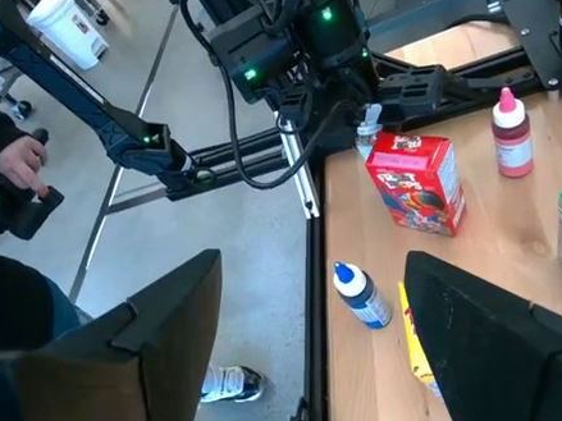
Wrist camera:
Judging by the image, how wide do you think the red carton is?
A: 4.1 centimeters B: 8.8 centimeters C: 2.0 centimeters D: 18.6 centimeters
B
What distance is the red carton from the camera at?
A: 21.0 centimeters B: 73.0 centimeters C: 39.2 centimeters
C
